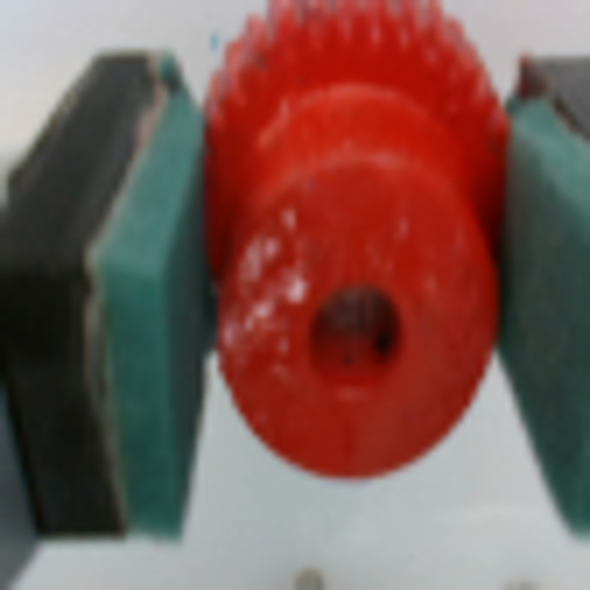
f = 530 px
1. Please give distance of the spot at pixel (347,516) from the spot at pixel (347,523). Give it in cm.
0.6 centimeters
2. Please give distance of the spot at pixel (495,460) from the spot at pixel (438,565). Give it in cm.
9.3 centimeters
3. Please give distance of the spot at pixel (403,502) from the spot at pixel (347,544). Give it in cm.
4.6 centimeters
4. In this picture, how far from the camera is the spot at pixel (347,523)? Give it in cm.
30.9 centimeters
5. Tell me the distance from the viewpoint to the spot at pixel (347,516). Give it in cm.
30.7 centimeters
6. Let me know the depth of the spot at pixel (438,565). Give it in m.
0.333 meters
